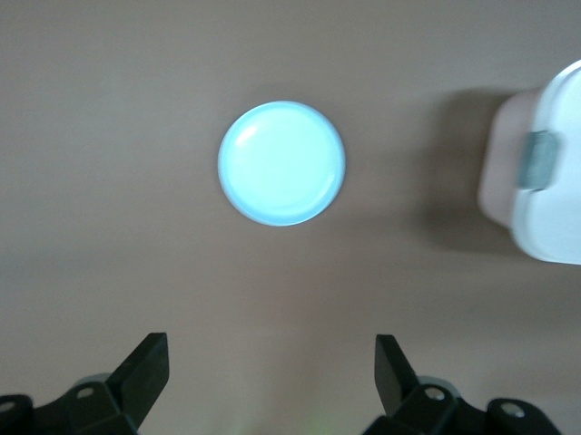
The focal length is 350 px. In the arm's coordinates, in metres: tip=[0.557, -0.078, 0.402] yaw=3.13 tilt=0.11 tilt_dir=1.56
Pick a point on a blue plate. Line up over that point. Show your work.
Blue plate: at (281, 158)
Going straight down, the gripper lands at: (286, 210)
Offset right in the picture ≈ -0.005 m
Offset up in the picture ≈ 0.082 m
Picture right, in the arm's axes = (cos(yaw), sin(yaw)) = (cos(3.13), sin(3.13)) = (-1.000, 0.012)
Picture up, in the arm's axes = (-sin(yaw), cos(yaw)) = (-0.012, -1.000)
Move = offset right × picture right + offset up × picture up = -0.005 × (-1.000, 0.012) + 0.082 × (-0.012, -1.000) = (0.004, -0.082) m
Target = tip + move = (0.557, -0.078) + (0.004, -0.082) = (0.561, -0.160) m
Length of the move = √(0.004² + (-0.082)²) = 0.082 m
Lined up before the move (within 0.02 m)? 0.082 ≥ 0.02, so no
